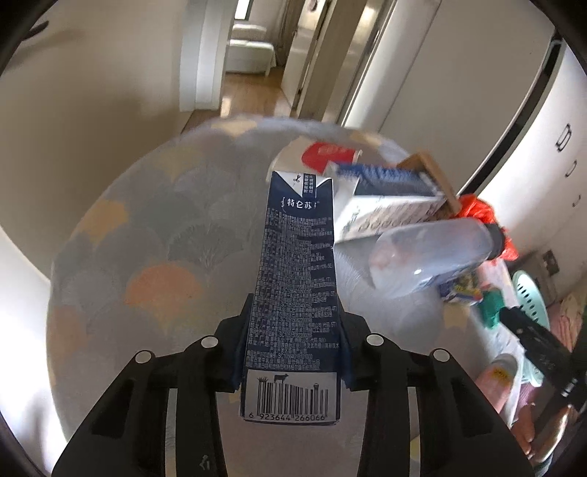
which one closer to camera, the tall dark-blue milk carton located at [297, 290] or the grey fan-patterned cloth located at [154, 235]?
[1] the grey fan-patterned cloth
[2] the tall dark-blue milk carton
2

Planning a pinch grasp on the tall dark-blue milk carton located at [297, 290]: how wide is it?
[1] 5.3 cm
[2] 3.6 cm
2

